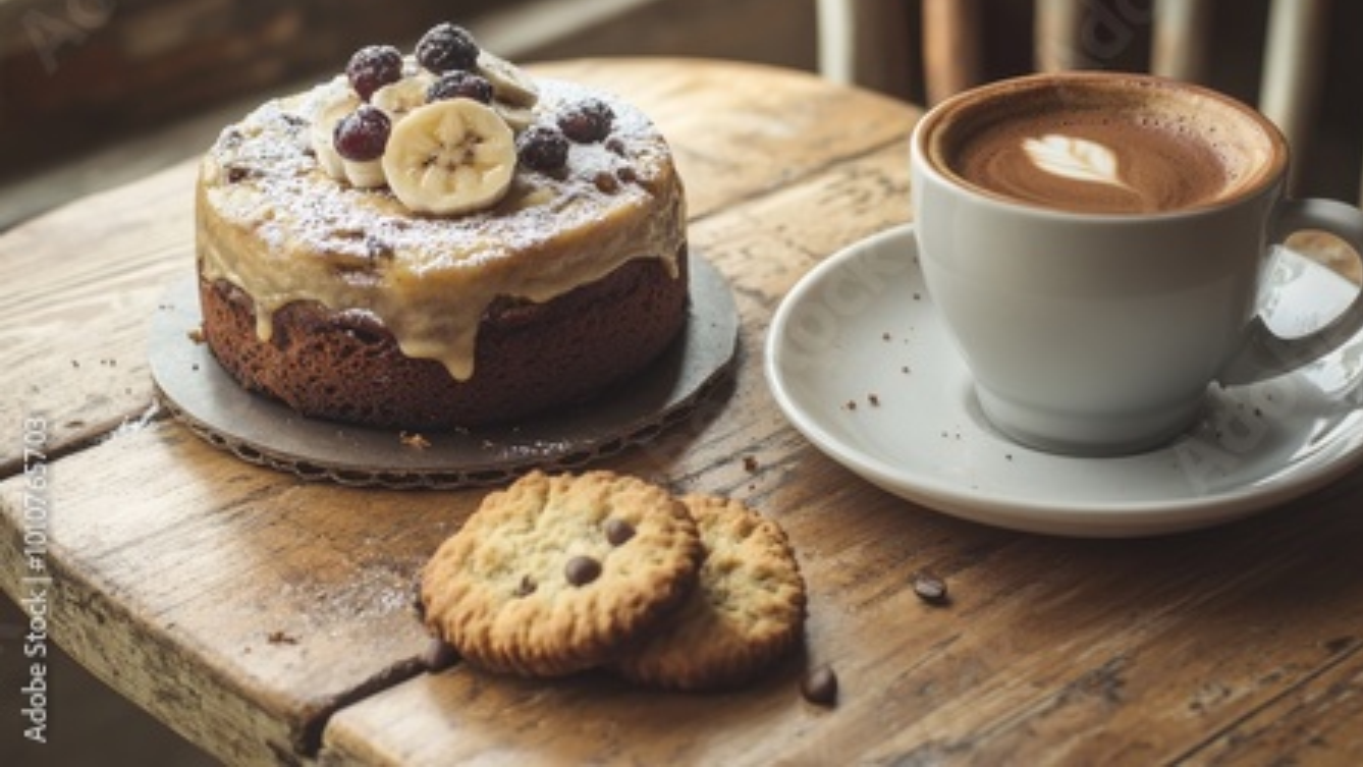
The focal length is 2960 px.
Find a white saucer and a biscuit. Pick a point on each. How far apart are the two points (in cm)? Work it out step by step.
White saucer: pixel (973, 472), depth ≈ 71.7 cm
Biscuit: pixel (560, 572), depth ≈ 65.3 cm
Offset in the image plane ≈ 9.8 cm
Depth offset = 71.7 - 65.3 = 6.4 cm
Straight-line distance = sqrt(offset in the image plane^2 + depth offset^2) = sqrt(9.8^2 + 6.4^2) = 11.7 cm
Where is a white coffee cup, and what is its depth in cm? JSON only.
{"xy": [1113, 252], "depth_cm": 68.0}
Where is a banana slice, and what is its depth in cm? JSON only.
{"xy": [450, 157], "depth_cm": 73.4}
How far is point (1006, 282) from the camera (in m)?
0.694
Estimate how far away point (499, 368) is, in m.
0.736
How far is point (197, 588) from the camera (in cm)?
68.5
